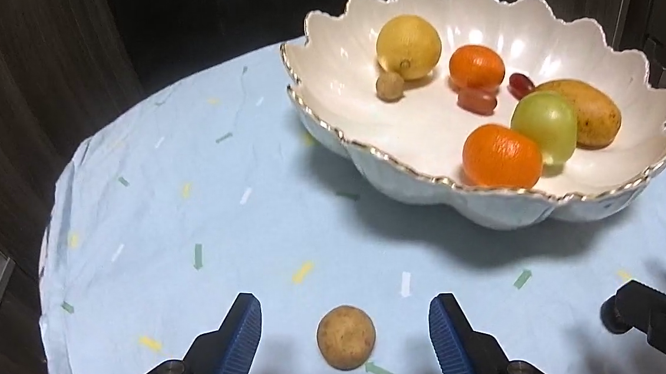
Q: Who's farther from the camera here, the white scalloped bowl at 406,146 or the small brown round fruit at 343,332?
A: The white scalloped bowl
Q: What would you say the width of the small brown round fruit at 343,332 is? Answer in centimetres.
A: 2.5cm
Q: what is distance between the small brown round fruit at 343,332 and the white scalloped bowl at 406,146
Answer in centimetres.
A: 13.6cm
